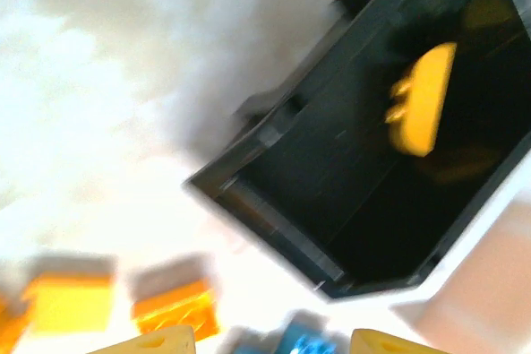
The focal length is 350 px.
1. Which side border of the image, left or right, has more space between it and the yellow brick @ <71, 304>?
right
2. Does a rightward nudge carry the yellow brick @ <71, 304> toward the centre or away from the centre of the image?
toward the centre
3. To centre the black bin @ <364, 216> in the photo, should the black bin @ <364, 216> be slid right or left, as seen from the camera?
left
